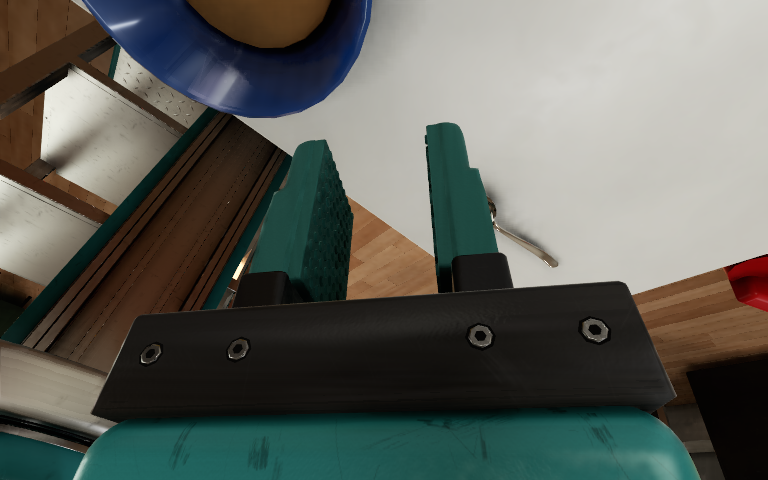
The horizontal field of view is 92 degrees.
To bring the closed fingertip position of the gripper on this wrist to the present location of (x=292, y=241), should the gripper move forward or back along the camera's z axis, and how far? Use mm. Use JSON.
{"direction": "back", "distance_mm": 38}

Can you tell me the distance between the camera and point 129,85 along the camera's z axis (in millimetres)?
1003

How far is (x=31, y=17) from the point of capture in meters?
1.052

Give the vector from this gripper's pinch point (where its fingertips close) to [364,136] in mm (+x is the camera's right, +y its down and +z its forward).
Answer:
(-15, -56, 152)

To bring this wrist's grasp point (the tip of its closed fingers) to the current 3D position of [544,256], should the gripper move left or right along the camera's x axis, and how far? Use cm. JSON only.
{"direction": "right", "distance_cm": 14.8}

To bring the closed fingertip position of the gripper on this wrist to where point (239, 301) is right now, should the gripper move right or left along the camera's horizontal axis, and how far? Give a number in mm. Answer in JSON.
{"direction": "left", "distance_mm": 32}

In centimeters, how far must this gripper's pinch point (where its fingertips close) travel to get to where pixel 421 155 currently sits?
16.5

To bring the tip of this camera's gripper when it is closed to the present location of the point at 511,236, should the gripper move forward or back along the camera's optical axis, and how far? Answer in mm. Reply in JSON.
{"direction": "forward", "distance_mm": 191}

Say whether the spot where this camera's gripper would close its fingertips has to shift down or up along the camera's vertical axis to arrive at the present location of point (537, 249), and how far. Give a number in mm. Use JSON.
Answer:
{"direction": "down", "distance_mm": 31}

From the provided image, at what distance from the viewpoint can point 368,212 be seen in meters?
1.424

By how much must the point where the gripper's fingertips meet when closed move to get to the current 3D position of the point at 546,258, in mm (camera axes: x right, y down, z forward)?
(151, 39, 218)

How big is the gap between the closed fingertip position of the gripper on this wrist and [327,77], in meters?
0.092

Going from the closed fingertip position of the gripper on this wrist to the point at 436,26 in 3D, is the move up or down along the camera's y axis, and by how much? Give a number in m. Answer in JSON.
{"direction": "up", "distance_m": 0.102}

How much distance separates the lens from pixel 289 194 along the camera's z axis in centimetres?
10.2

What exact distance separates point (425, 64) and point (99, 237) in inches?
23.94

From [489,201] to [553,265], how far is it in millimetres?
106

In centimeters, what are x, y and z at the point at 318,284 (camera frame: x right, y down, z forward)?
(-1.7, 1.2, 9.7)

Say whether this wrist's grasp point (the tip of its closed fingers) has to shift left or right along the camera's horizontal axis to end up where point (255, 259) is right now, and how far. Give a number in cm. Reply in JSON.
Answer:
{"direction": "left", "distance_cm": 3.1}

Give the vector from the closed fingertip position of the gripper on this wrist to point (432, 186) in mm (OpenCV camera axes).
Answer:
(12, 8, -34)
